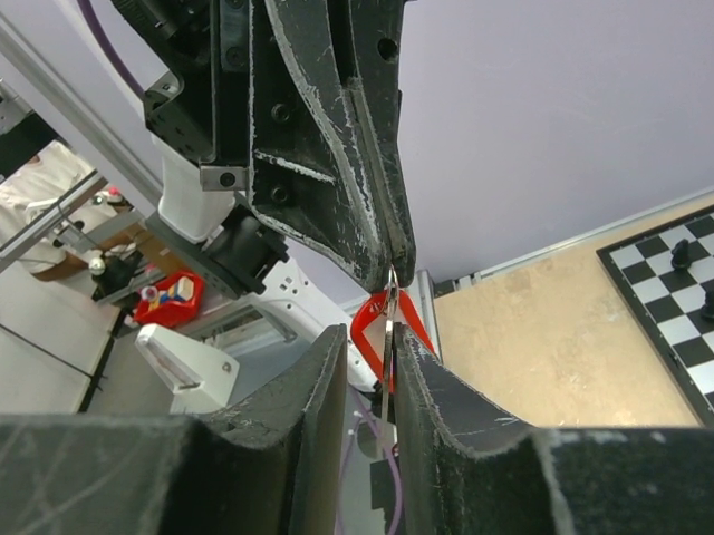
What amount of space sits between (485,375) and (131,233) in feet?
2.94

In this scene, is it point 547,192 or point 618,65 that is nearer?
point 618,65

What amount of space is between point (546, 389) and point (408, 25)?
0.53m

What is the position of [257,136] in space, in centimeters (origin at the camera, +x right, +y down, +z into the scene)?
(-3.6, -4.8, 17.9)

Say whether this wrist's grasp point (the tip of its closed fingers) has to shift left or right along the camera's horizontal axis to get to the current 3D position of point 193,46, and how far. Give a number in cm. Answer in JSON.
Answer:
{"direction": "left", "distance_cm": 9.1}

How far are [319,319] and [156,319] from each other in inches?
34.19

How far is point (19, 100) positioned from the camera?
96.6cm

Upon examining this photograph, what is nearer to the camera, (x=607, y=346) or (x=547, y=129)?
(x=607, y=346)

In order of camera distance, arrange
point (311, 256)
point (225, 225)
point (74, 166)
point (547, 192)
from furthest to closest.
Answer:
point (74, 166) > point (311, 256) > point (547, 192) > point (225, 225)

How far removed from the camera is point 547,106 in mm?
712

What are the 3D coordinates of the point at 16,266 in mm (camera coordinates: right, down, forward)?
(-1816, -2, 2606)

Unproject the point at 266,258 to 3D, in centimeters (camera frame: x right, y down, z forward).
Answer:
(-10.1, -1.0, 54.2)

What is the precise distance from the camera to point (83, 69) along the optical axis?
2.232 feet

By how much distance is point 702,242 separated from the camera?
25.93 inches

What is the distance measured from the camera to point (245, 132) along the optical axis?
19.5cm

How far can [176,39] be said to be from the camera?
0.26 metres

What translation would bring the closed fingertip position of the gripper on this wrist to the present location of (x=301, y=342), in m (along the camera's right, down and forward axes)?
(-0.110, 0.119, 0.802)

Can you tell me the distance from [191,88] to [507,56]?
0.53 metres

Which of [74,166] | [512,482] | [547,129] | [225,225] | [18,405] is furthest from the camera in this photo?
[18,405]

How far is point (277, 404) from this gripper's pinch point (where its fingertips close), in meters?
0.07

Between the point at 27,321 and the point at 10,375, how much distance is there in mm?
304

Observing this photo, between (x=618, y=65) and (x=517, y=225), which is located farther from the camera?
(x=517, y=225)

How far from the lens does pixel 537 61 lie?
67.0cm

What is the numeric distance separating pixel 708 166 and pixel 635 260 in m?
0.23

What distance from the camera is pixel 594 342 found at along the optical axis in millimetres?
660

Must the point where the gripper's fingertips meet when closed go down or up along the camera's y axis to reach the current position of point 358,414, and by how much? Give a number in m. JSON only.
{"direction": "down", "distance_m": 0.203}

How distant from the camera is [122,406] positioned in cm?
252.5
